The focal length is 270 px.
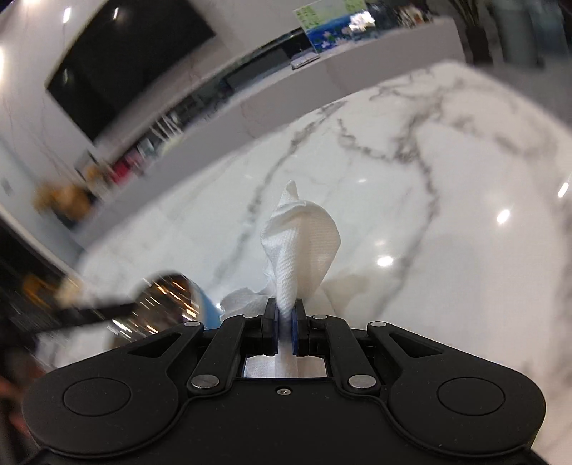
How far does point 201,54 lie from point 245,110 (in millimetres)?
481

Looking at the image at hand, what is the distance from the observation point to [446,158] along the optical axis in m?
0.213

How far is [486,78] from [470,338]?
0.369m

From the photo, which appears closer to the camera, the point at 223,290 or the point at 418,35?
the point at 223,290

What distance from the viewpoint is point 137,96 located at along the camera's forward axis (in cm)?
126.1

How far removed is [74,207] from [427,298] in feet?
8.065

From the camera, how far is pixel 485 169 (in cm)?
18.1

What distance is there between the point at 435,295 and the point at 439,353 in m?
0.102

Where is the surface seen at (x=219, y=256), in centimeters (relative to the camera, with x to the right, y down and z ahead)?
(-7.6, 1.8, 29.8)

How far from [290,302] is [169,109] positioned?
5.673ft

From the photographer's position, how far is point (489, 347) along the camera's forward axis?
0.369 ft

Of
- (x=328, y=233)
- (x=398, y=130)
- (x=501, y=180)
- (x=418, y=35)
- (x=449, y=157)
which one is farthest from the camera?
(x=418, y=35)

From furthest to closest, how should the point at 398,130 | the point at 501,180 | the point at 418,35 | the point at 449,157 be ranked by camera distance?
the point at 418,35
the point at 398,130
the point at 449,157
the point at 501,180

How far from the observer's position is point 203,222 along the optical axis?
1.211 ft

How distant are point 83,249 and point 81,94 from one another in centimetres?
145.9

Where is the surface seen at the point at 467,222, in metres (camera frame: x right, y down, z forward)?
(0.137, -0.014, 0.167)

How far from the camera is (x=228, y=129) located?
1317mm

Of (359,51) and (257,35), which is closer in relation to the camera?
(359,51)

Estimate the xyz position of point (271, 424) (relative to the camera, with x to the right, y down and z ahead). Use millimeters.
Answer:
(-3, 36, 43)

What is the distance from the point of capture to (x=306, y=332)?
0.304 feet

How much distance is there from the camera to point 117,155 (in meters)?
1.629

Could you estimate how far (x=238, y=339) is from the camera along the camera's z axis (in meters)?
0.078

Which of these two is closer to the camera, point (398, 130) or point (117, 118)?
point (398, 130)
